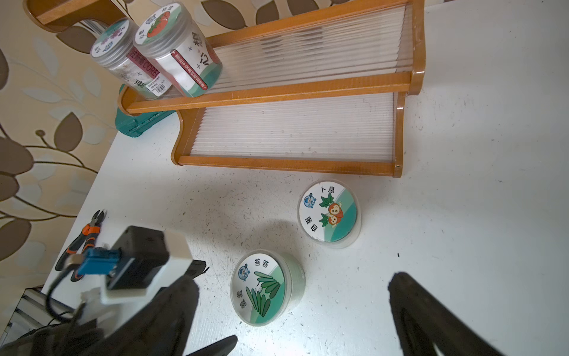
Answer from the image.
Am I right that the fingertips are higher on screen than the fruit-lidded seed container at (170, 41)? No.
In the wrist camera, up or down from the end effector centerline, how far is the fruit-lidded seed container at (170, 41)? I'd say 11.6cm up.
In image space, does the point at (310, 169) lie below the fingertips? No.
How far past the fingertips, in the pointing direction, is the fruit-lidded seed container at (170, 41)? 23.4cm along the approach axis.
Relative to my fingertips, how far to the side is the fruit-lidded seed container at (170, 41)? That's 15.4cm left.
